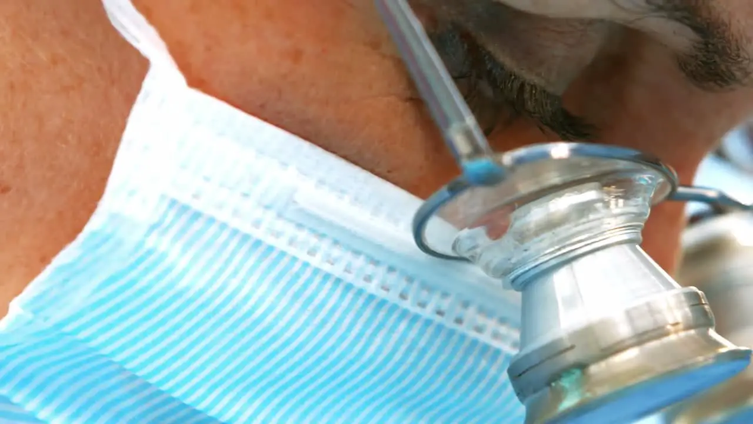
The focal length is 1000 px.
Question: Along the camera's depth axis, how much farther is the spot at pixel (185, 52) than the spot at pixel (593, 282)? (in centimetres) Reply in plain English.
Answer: The spot at pixel (185, 52) sits 3.3 cm further back.

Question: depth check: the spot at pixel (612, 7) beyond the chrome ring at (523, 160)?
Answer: Yes.

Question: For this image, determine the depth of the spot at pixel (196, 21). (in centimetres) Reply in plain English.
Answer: I'd say 22.3 cm.

